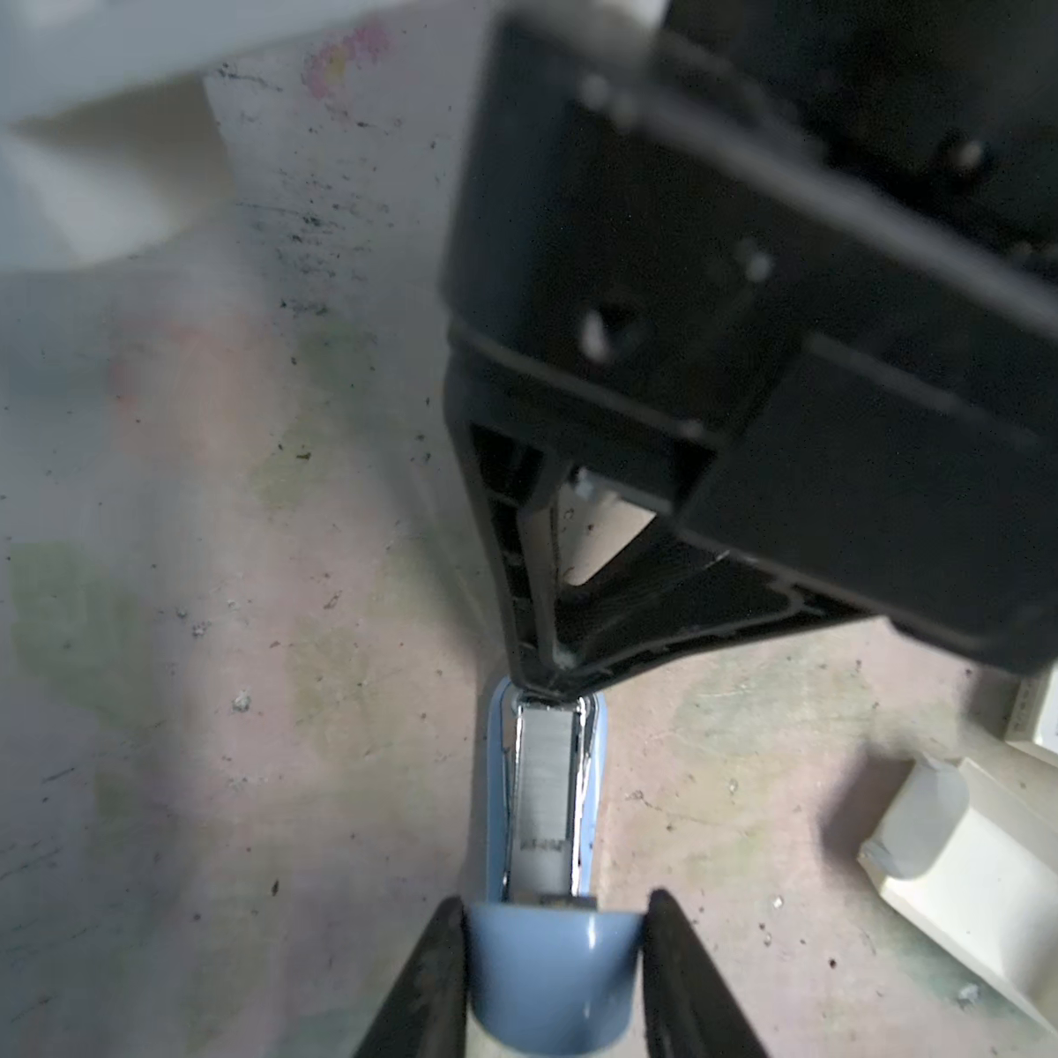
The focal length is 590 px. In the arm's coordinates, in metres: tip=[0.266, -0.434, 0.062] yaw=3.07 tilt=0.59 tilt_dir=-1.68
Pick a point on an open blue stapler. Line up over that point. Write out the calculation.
Open blue stapler: at (547, 805)
Where the gripper would land: (546, 921)
Offset right in the image ≈ 0.001 m
Offset up in the image ≈ 0.007 m
Image right, in the arm's axes = (cos(yaw), sin(yaw)) = (cos(3.07), sin(3.07)) = (-0.997, 0.072)
Image up, in the arm's axes = (-sin(yaw), cos(yaw)) = (-0.072, -0.997)
Move = offset right × image right + offset up × image up = 0.001 × (-0.997, 0.072) + 0.007 × (-0.072, -0.997) = (-0.002, -0.007) m
New position = tip + move = (0.266, -0.434) + (-0.002, -0.007) = (0.264, -0.441) m
Length of the move = √((-0.002)² + (-0.007)²) = 0.007 m
Lined up already (within 0.02 m)? 0.007 < 0.02, so yes
